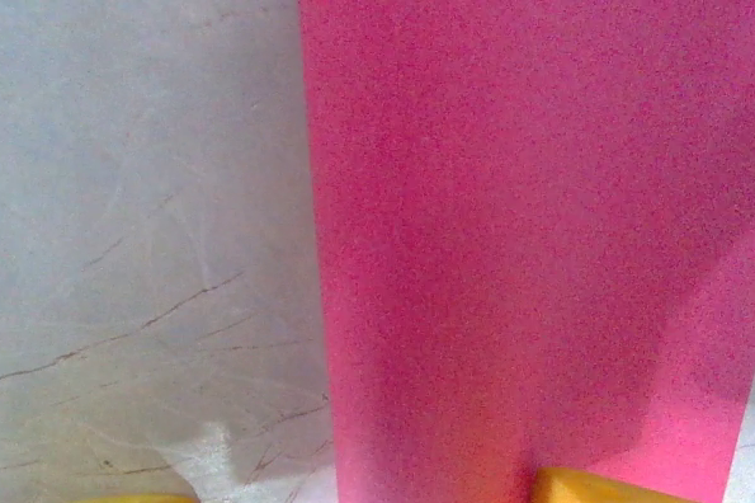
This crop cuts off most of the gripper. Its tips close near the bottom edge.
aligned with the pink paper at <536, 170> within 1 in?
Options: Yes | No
No
